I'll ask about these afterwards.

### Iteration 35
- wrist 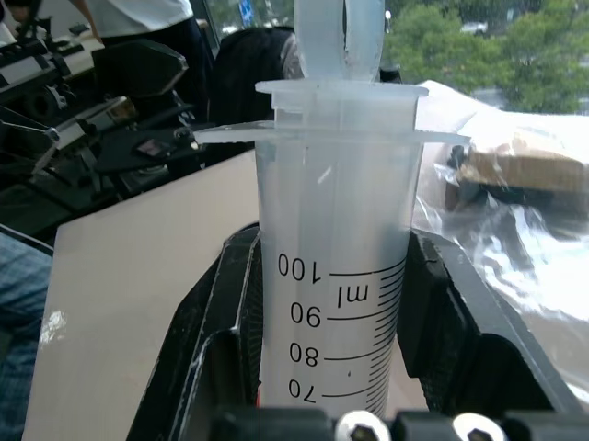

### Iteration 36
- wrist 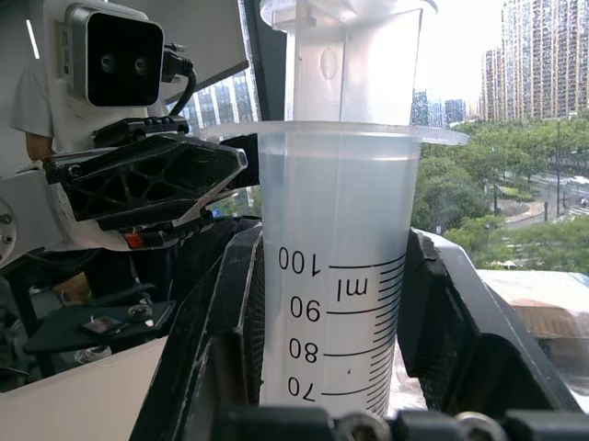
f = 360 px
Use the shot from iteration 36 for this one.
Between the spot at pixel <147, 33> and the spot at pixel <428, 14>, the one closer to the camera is the spot at pixel <428, 14>.
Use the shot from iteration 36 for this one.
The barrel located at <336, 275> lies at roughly 2.9 inches from the camera.

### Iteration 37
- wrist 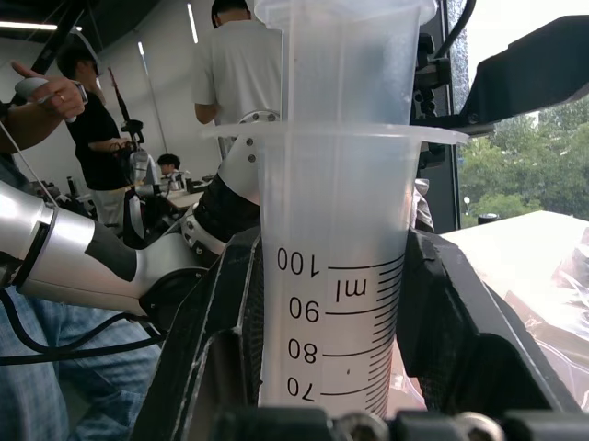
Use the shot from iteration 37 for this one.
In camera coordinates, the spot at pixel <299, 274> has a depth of 3.0 inches.

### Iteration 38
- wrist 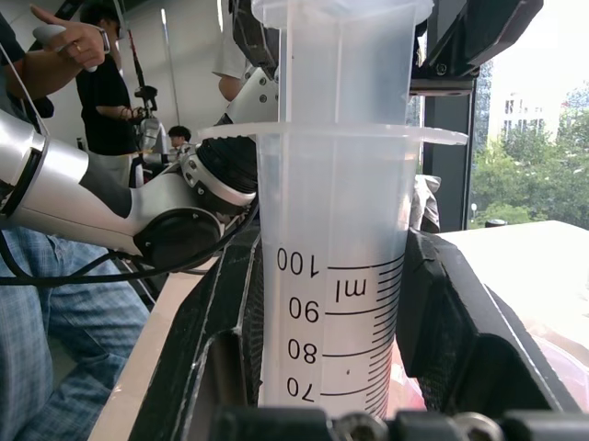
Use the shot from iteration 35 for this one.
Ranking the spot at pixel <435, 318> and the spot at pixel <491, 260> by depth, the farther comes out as the spot at pixel <491, 260>.
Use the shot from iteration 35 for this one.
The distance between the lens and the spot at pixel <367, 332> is 3.1 inches.
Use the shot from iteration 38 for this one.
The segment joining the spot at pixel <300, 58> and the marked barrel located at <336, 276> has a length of 1.8 inches.
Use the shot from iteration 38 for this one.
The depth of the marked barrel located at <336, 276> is 3.0 inches.
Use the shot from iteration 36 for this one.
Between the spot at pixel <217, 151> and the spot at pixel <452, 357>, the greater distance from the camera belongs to the spot at pixel <217, 151>.
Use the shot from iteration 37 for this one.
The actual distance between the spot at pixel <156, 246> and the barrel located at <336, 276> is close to 9.9 inches.
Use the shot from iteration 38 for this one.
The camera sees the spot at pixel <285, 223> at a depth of 3.0 inches.
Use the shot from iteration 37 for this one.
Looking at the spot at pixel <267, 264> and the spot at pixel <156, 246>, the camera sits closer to the spot at pixel <267, 264>.
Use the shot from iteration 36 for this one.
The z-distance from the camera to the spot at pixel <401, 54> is 2.8 inches.
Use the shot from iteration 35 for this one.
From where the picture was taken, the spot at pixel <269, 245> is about 3.1 inches away.
